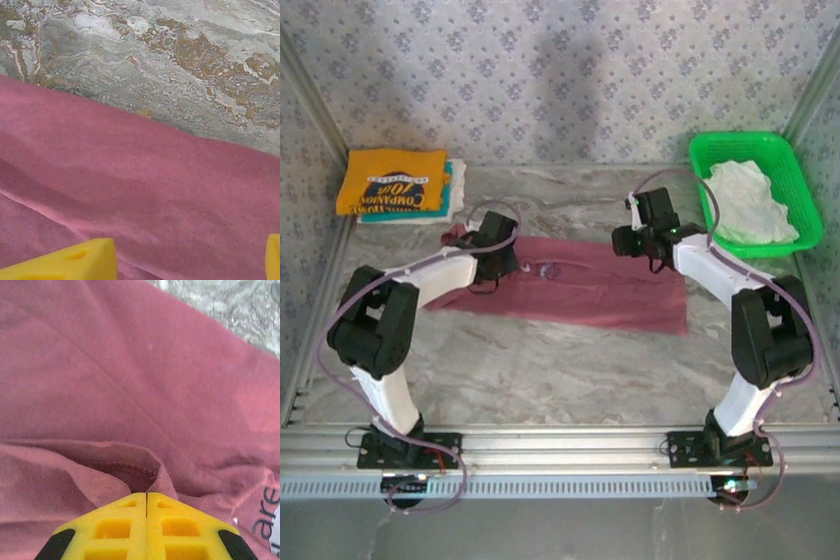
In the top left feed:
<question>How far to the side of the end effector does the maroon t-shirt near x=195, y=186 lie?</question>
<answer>right by 0.4 centimetres</answer>
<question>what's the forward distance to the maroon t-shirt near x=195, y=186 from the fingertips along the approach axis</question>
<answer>9.4 centimetres</answer>
